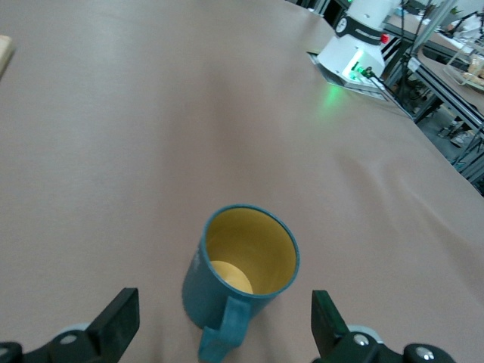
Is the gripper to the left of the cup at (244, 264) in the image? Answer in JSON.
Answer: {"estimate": true}
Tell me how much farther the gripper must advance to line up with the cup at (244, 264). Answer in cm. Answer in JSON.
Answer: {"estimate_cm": 13.7}
